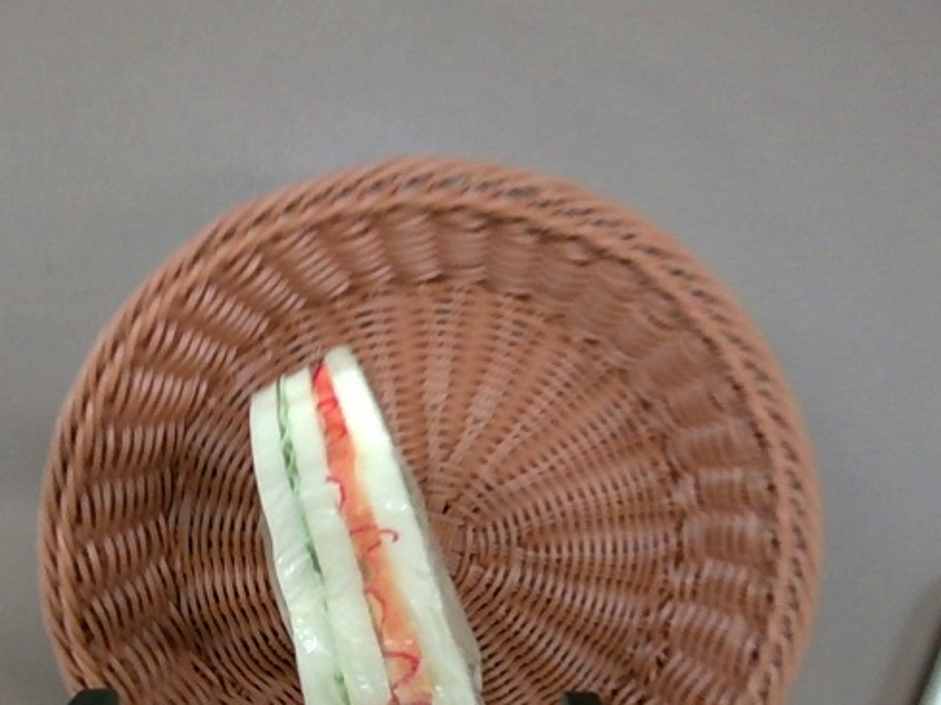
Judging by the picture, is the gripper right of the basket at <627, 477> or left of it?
left
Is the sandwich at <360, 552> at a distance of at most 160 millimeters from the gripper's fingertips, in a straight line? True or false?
true
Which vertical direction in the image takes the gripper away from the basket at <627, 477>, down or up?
down
